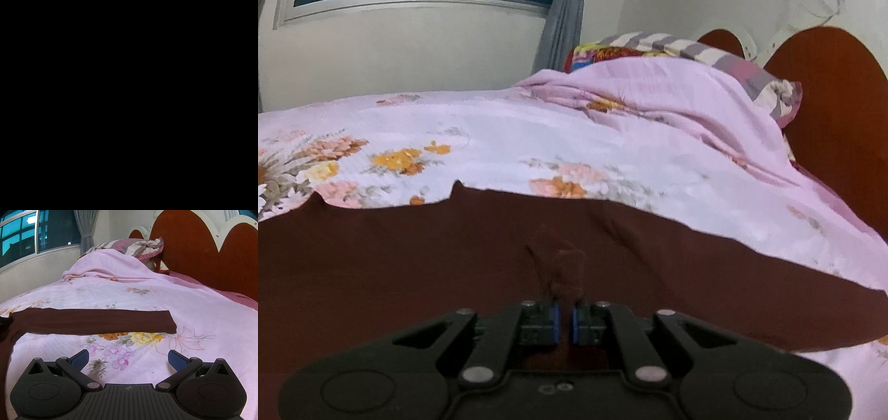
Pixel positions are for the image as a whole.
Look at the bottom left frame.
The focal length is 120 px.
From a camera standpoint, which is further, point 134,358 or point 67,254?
point 67,254

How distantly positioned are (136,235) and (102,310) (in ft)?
3.572

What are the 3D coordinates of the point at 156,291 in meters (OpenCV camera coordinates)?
(0.124, -0.128, 0.502)

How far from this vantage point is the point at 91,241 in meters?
1.500

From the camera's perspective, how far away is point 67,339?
0.225 m

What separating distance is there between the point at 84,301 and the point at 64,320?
5.47 inches

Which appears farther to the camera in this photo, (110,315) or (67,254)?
(67,254)

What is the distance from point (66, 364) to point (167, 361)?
0.150 meters

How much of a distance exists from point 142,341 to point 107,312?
0.143 metres

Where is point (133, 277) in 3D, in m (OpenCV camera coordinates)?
(0.027, -0.240, 0.641)

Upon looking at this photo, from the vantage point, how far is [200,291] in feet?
1.623

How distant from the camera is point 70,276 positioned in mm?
768

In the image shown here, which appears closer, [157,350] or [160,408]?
[160,408]

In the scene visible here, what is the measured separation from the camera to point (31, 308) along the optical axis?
376 mm

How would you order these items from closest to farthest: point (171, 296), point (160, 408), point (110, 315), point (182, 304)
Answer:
1. point (160, 408)
2. point (110, 315)
3. point (182, 304)
4. point (171, 296)

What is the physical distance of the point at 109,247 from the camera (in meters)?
0.716

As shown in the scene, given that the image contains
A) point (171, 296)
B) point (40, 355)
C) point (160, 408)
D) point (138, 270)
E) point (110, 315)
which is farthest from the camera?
point (138, 270)

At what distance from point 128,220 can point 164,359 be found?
1.624 m

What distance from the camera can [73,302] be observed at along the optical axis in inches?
15.89

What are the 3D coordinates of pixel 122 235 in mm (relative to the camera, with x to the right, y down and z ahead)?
(-90, -1170, 1342)

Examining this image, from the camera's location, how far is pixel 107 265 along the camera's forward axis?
0.642m

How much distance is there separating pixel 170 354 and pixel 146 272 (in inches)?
24.91

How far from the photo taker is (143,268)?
2.194 feet
